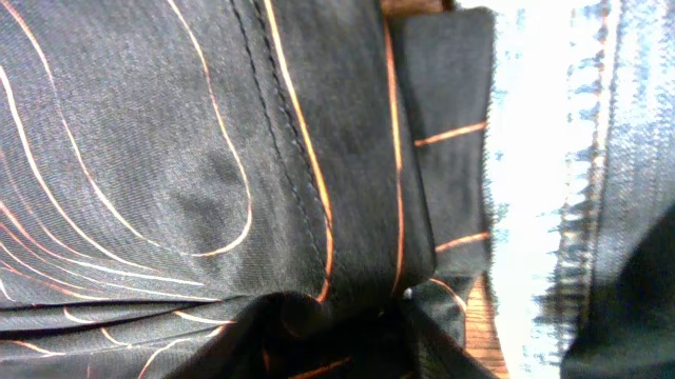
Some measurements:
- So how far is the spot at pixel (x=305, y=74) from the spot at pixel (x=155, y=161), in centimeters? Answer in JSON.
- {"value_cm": 4.4}
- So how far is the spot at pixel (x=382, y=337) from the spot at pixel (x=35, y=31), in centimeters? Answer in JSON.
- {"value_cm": 10.8}
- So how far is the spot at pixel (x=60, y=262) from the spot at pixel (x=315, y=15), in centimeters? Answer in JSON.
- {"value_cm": 10.9}
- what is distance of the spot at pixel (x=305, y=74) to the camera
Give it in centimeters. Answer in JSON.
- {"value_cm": 6.6}
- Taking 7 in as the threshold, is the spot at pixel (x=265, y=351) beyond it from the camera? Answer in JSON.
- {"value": false}
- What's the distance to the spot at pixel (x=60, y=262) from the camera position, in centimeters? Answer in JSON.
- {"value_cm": 10.6}
